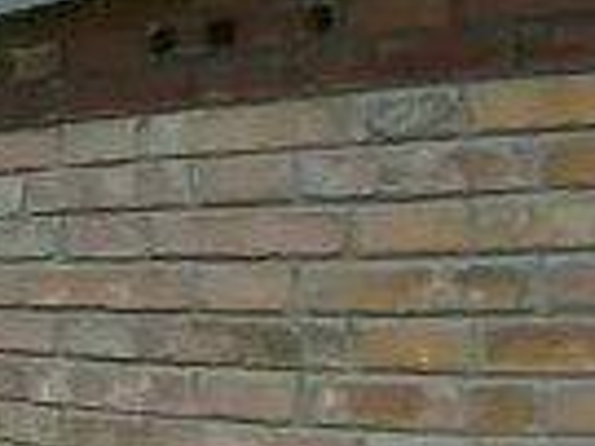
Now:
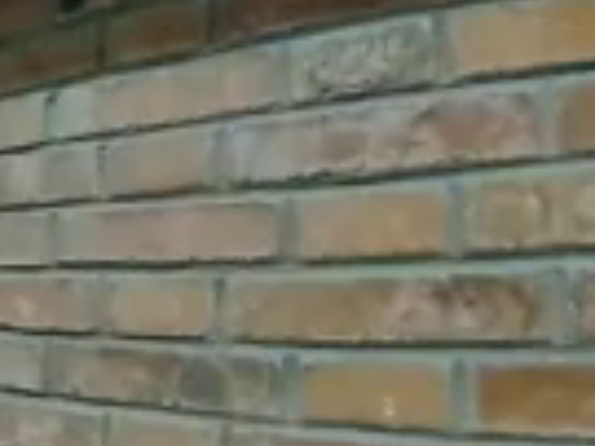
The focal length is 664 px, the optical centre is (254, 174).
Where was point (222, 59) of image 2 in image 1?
[297, 104]
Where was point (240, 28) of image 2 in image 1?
[312, 83]
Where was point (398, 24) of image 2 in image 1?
[433, 91]
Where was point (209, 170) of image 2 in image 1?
[287, 186]
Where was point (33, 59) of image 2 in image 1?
[124, 90]
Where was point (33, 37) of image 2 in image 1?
[125, 72]
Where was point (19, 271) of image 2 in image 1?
[114, 262]
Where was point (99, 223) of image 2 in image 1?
[189, 224]
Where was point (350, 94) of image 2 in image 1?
[397, 138]
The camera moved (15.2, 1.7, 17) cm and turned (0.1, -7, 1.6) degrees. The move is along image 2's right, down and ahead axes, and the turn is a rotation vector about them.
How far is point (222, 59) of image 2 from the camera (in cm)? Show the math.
In image 1: (297, 104)
Lens distortion: small
With the camera's turn undone = (297, 104) rotated by (-0.1, 7, -1.6) degrees = (377, 102)
Shift in x = 377 - 222 = 155 px
Pixels from centre = 377 - 254 = 123 px
Depth = (focal length × move right - pixels from centre × move ahead) / shift = (664 × 15.2 - 123 × 17) / 155 = (10092.8 - 2091) / 155 = 8001.8 / 155 = 51.6 cm
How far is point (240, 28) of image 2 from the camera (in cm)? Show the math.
In image 1: (312, 83)
Lens distortion: small
With the camera's turn undone = (312, 83) rotated by (-0.1, 7, -1.6) degrees = (392, 80)
Shift in x = 392 - 240 = 152 px
Pixels from centre = 392 - 254 = 138 px
Depth = (focal length × move right - pixels from centre × move ahead) / shift = (664 × 15.2 - 138 × 17) / 152 = (10092.8 - 2346) / 152 = 7746.8 / 152 = 51.0 cm
